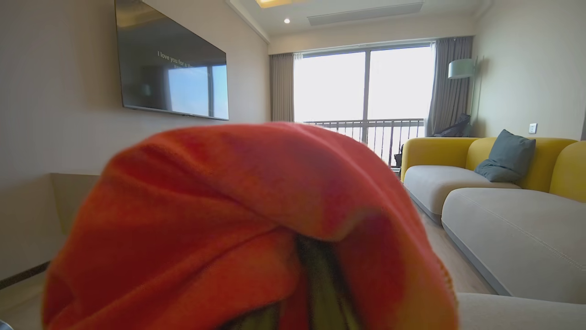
What distance separates the surface at (431, 30) from the camera in centimeters? Answer: The surface at (431, 30) lies at roughly 337 centimetres from the camera.
Range to the wall screen at (172, 69) in centimeters? Answer: From the viewpoint of this photo, the wall screen at (172, 69) is 185 centimetres away.
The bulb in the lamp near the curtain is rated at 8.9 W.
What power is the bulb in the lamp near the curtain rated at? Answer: The lamp's bulb is rated at 8.9 W.
Check whether the distance from the camera to the surface at (529, 50) is below 80 centimetres. (Y/N) Answer: N.
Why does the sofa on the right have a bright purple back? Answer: The sofa's back is actually yellow, not purple.
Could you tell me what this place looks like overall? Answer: It looks like a bright living room with a dark screen on the left wall, a large window with curtains at the back, and a yellow and grey sofa on the right. A bunched reddish-orange cloth fills much of the foreground.
how far away is the surface at (230, 88) from the camera in this shot
Use centimeters. Answer: The surface at (230, 88) sits 283 centimetres from the camera.
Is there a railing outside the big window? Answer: Yes, a dark railing can be seen beyond the glass.
